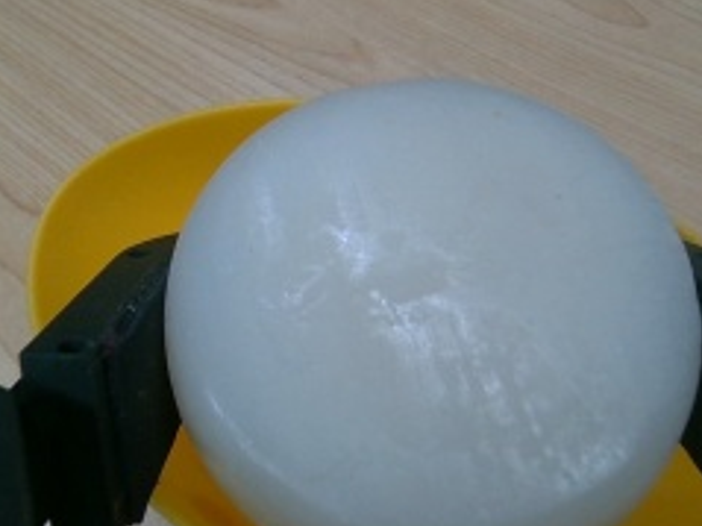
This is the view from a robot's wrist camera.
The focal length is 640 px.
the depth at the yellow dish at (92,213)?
Roughly 11.2 centimeters.

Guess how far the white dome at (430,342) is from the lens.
About 6.2 centimeters from the camera.

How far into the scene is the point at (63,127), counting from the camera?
Estimated at 18.5 centimeters.

